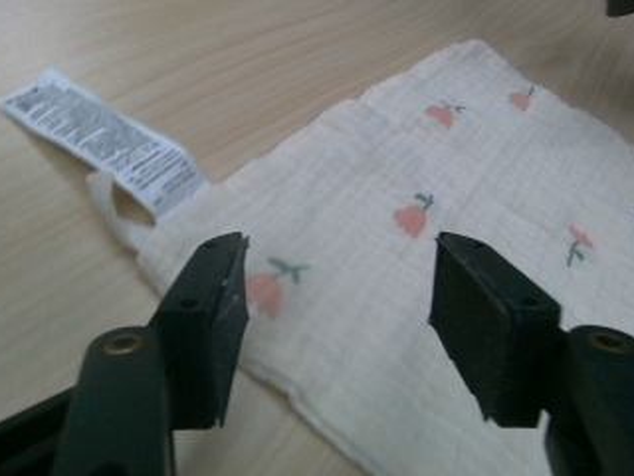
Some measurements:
depth from camera for the spot at pixel column 300, row 381
[A] 14.1 centimetres
[B] 7.6 centimetres
Answer: [A]
depth from camera for the label at pixel column 105, row 141
[A] 7.7 centimetres
[B] 3.5 centimetres
[C] 17.0 centimetres
Answer: [C]
depth from camera for the spot at pixel column 159, row 26
[A] 10.0 centimetres
[B] 21.8 centimetres
[C] 4.6 centimetres
[D] 2.1 centimetres
Answer: [B]
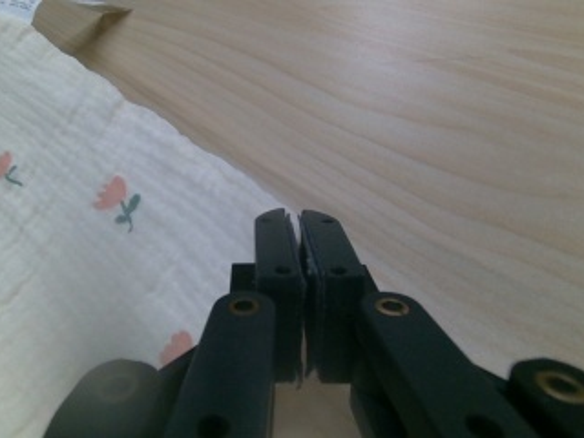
depth from camera for the cloth at pixel column 28, row 247
[A] 16.7 centimetres
[B] 8.6 centimetres
[C] 4.5 centimetres
[D] 32.3 centimetres
Answer: [A]
depth from camera for the spot at pixel column 522, row 31
[A] 8.5 centimetres
[B] 2.0 centimetres
[C] 17.8 centimetres
[D] 4.1 centimetres
Answer: [C]
depth from camera for the spot at pixel column 141, row 300
[A] 13.4 centimetres
[B] 4.4 centimetres
[C] 7.7 centimetres
Answer: [A]
